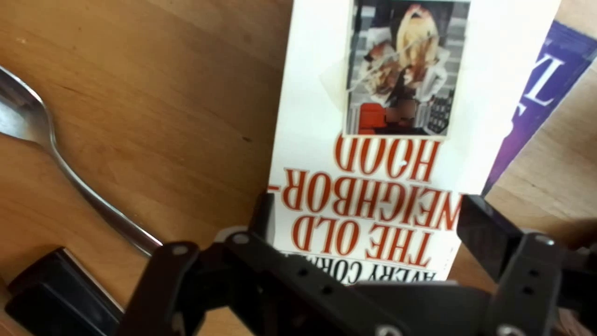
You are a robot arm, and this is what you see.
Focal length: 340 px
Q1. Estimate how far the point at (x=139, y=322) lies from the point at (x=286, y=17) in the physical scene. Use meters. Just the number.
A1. 0.160

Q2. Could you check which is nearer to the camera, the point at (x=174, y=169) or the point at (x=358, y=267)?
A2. point at (x=358, y=267)

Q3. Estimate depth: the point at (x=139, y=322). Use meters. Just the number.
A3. 0.080

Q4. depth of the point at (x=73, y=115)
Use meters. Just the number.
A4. 0.209

